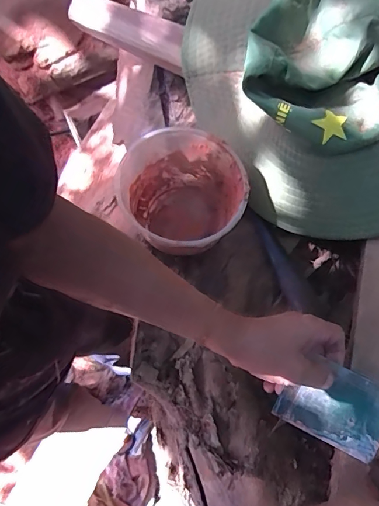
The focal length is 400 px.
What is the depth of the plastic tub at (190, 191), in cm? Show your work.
Edge pixels: (116, 191), (249, 191)
True size ≈ 15.6 cm
Size in pixels = 249 − 116 = 133 px
Depth = focal length × true size / size in pixels = 400 × 15.6 / 133 = 46.9 cm
